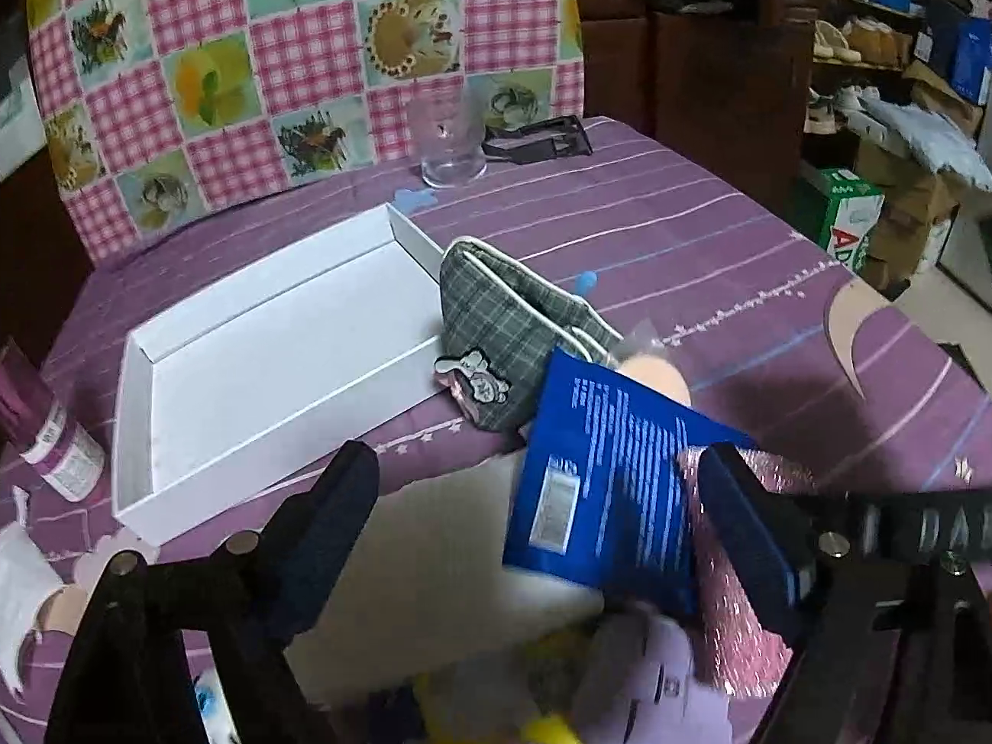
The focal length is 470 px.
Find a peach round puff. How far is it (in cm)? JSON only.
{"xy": [661, 375], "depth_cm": 22.3}
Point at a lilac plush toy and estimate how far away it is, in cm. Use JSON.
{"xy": [647, 671], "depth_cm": 12.9}
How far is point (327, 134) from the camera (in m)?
0.52
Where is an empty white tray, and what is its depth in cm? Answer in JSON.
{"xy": [143, 416], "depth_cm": 25.4}
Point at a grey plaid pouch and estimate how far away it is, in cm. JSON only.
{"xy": [517, 334], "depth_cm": 20.6}
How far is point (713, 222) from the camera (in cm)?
38.9
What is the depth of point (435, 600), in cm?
13.3
